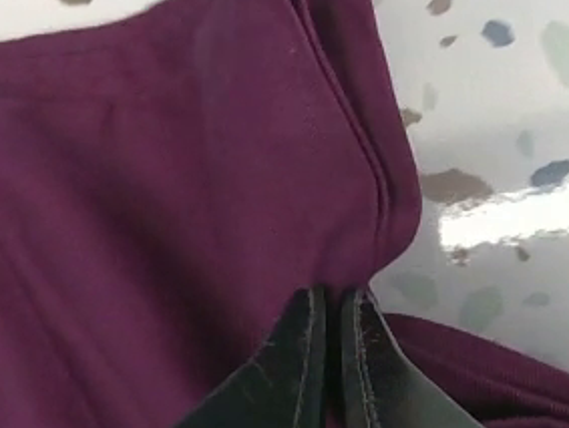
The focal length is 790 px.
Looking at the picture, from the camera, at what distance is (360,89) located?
0.652 feet

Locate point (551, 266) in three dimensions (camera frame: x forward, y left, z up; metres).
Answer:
(0.243, -0.084, -0.016)

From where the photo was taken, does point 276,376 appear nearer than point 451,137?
Yes

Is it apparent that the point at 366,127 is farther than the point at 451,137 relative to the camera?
No

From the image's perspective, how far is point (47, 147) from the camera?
245mm

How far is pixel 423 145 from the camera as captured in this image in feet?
0.817

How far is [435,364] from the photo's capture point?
0.233 metres

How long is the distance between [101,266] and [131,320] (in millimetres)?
18

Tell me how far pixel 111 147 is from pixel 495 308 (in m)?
0.129

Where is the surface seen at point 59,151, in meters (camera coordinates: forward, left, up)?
(0.245, 0.068, 0.019)

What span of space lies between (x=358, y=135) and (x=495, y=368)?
0.088 metres

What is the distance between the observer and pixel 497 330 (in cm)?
24.5

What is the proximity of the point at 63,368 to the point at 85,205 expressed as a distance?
48 millimetres

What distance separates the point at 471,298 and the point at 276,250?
0.259ft

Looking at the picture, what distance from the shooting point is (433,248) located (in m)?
0.248

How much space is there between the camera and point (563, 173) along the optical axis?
0.243 m

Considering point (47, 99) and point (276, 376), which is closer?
point (276, 376)

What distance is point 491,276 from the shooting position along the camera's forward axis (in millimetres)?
245

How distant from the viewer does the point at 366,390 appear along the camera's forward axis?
0.093 metres

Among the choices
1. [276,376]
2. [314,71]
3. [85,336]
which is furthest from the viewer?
[85,336]

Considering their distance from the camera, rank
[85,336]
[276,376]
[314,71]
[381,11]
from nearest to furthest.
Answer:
1. [276,376]
2. [314,71]
3. [85,336]
4. [381,11]

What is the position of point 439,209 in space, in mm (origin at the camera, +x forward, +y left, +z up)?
(248, -49, 1)

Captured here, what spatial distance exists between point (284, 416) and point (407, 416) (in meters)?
0.013
